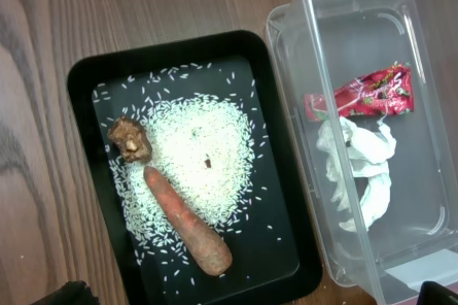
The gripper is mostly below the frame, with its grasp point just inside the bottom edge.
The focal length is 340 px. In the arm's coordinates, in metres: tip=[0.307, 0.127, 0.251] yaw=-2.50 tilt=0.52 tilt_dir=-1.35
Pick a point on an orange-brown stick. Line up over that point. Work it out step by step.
Orange-brown stick: at (205, 243)
Where the gripper would land: (199, 218)
Error right in the picture ≈ 0.005 m
Error up in the picture ≈ -0.024 m
Picture right, in the arm's axes = (cos(yaw), sin(yaw)) = (cos(-2.50), sin(-2.50)) = (-0.801, -0.598)
Picture up, in the arm's axes = (-sin(yaw), cos(yaw)) = (0.598, -0.801)
Move = error right · picture right + error up · picture up = 0.005 · (-0.801, -0.598) + (-0.024) · (0.598, -0.801) = (-0.018, 0.016) m
Target = tip + move = (0.307, 0.127) + (-0.018, 0.016) = (0.289, 0.143) m
Length of the move = √((-0.018)² + 0.016²) = 0.024 m
Already lined up (within 0.02 m)? 0.024 ≥ 0.02, so no
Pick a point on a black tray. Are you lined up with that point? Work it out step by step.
Black tray: at (275, 271)
Where the gripper would land: (199, 218)
Error right in the picture ≈ 0.085 m
Error up in the picture ≈ -0.062 m
Picture right, in the arm's axes = (cos(yaw), sin(yaw)) = (cos(-2.50), sin(-2.50)) = (-0.801, -0.598)
Picture up, in the arm's axes = (-sin(yaw), cos(yaw)) = (0.598, -0.801)
Move = error right · picture right + error up · picture up = 0.085 · (-0.801, -0.598) + (-0.062) · (0.598, -0.801) = (-0.105, -0.001) m
Target = tip + move = (0.307, 0.127) + (-0.105, -0.001) = (0.202, 0.126) m
Length of the move = √((-0.105)² + (-0.001)²) = 0.105 m
Lined up (within 0.02 m)? 0.105 ≥ 0.02, so no
